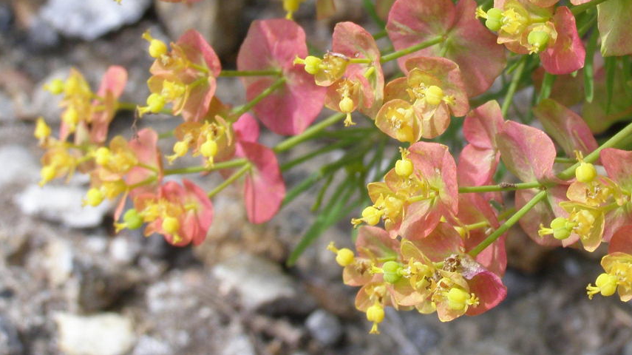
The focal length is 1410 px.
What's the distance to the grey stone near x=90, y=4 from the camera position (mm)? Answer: 314 mm
